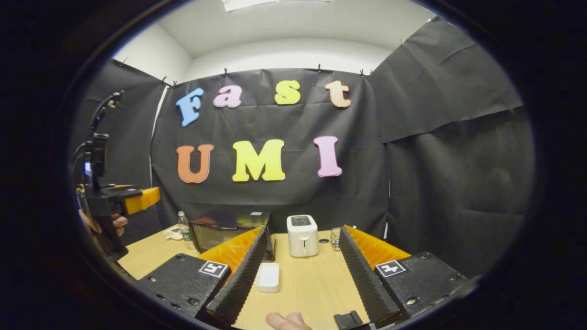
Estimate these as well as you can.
### How far into the scene is the oven located at (227, 232), counting from the camera, in inches? Just the number.
20.9

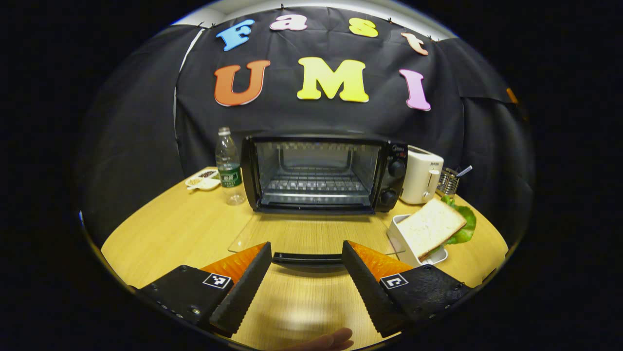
### How far into the scene is the white dish located at (401, 239), counting from the camera, in inches? Just the number.
8.4

